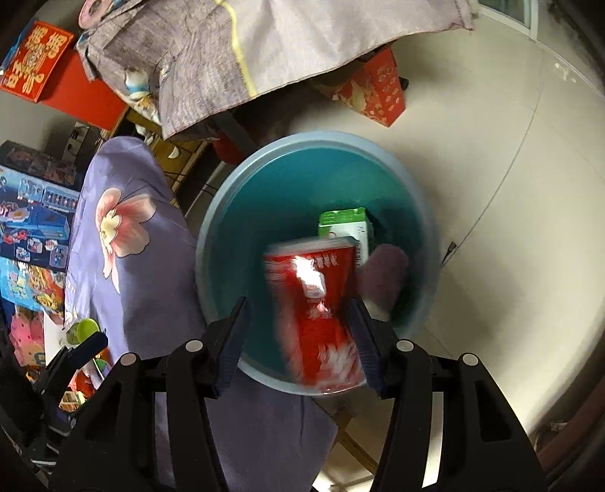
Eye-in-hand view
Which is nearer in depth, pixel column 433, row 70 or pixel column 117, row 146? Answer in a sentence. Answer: Pixel column 117, row 146 is nearer.
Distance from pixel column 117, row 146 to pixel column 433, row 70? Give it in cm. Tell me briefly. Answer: Close to 96.7 cm.
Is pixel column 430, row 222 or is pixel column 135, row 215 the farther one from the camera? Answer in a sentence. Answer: The farther one is pixel column 135, row 215.
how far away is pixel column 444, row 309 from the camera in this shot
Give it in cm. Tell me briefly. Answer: Somewhere near 46.9 cm.
